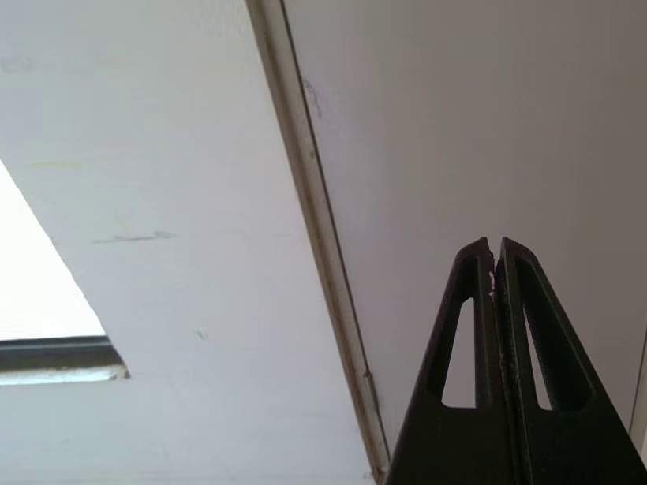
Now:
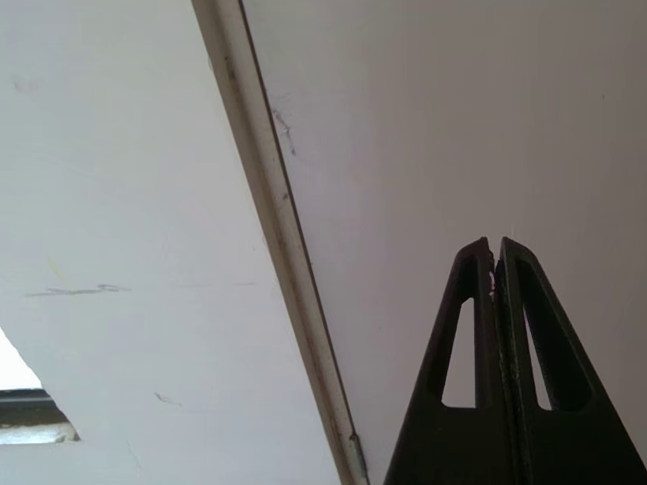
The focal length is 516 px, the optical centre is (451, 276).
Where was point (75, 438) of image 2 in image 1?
[126, 375]
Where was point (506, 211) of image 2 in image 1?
[496, 165]
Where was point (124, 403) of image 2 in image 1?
[170, 341]
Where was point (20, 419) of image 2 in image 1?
[78, 362]
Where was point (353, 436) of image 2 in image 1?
[366, 373]
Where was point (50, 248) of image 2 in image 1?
[116, 199]
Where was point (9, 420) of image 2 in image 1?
[68, 363]
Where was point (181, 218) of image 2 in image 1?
[226, 172]
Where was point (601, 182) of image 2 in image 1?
[575, 138]
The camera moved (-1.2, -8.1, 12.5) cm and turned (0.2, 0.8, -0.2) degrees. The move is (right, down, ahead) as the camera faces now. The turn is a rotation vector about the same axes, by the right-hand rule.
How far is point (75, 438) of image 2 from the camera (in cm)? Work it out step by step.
Same point in image 1: (126, 375)
Lens distortion: too large to triangulate
Depth by eye ~ 88.3 cm
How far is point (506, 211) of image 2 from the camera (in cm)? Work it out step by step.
Same point in image 1: (496, 165)
Lens distortion: small
Corrected for the turn = (496, 165) rotated by (-0.2, -0.8, 0.2) degrees = (489, 167)
Parallax in y = 167 - 211 = -44 px
Pixels from centre = 167 - 276 = -109 px
Depth = (focal length * move down - pixels from centre * move ahead) / parallax = (516 * (-8.1) - (-109) * 12.5) / (-44) = (-4179.6 - (-1362.5)) / (-44) = -2817.1 / (-44) = 64.0 cm
